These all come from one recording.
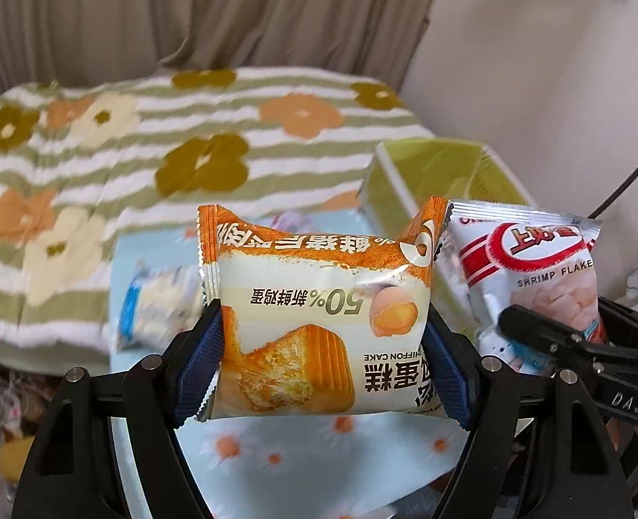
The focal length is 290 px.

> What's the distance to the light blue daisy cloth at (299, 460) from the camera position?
26.8 centimeters
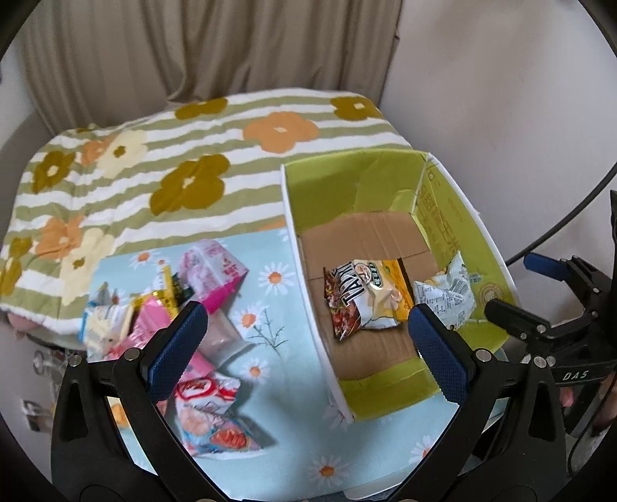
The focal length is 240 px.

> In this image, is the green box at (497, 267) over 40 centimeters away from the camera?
nope
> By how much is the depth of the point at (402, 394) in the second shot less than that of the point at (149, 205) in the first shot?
39.7 centimeters
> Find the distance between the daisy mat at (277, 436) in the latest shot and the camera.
22.2 centimeters
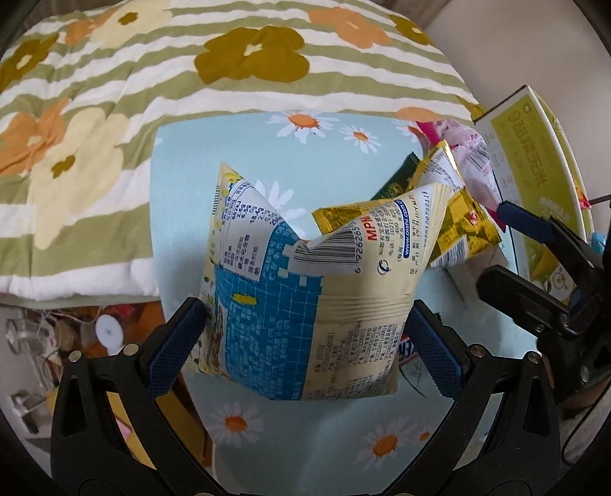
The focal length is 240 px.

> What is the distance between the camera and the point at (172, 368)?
6.8 centimeters
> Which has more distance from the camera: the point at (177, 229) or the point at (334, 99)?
the point at (334, 99)
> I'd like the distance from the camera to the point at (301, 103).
40.1 centimeters
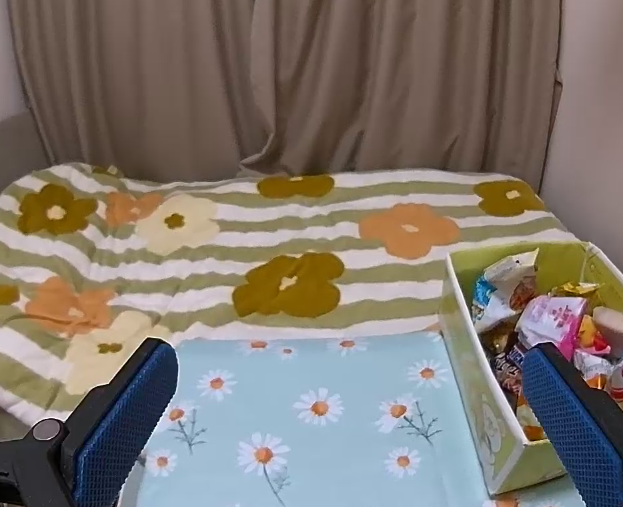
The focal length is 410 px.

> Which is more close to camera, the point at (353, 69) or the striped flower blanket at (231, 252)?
the striped flower blanket at (231, 252)
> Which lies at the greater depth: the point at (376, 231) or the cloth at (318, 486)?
the point at (376, 231)
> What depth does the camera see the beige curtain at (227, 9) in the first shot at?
82.5 centimeters
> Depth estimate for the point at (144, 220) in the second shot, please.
57.7 centimeters
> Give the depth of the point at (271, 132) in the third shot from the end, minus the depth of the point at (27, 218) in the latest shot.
-26.9 centimeters
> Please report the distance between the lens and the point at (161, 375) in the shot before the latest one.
6.0 centimeters
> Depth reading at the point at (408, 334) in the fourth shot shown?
60.0 centimeters
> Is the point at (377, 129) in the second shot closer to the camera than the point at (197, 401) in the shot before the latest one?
nope
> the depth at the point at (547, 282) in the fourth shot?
56.3 centimeters
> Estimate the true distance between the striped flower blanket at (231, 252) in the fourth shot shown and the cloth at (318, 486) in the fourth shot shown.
80.8 centimeters
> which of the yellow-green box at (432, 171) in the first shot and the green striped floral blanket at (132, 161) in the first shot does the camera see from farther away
the green striped floral blanket
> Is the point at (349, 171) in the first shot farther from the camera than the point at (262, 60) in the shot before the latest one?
yep
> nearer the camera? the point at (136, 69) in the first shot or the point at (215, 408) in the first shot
the point at (215, 408) in the first shot
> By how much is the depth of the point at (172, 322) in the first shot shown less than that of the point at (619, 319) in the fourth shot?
12.7 centimeters
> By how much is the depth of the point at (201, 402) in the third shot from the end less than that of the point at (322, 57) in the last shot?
115.9 centimeters
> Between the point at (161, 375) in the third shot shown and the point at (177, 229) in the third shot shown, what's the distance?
9.1 centimeters
